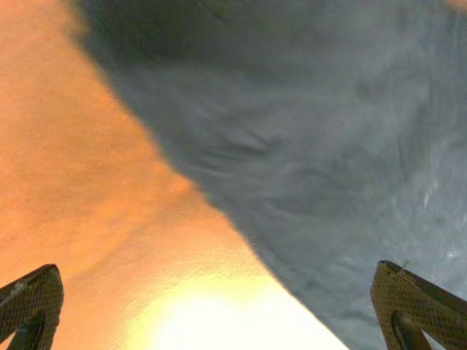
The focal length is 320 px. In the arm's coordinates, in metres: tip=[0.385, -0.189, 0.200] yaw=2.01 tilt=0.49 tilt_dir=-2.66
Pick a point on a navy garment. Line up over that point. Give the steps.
Navy garment: pixel (335, 108)
Spot straight below the gripper: (219, 224)
Error right in the image: about 0.108 m
Error up in the image: about 0.110 m
Image right, in the arm's axes = (cos(yaw), sin(yaw)) = (cos(2.01), sin(2.01)) = (-0.425, 0.905)
Image up, in the arm's axes = (-sin(yaw), cos(yaw)) = (-0.905, -0.425)
Move = error right * image right + error up * image up = 0.108 * (-0.425, 0.905) + 0.110 * (-0.905, -0.425) = (-0.145, 0.051) m
Target = tip + move = (0.385, -0.189) + (-0.145, 0.051) = (0.240, -0.138) m
Length of the move = sqrt((-0.145)^2 + 0.051^2) = 0.154 m
Lined up already (within 0.02 m)? 0.154 >= 0.02, so no
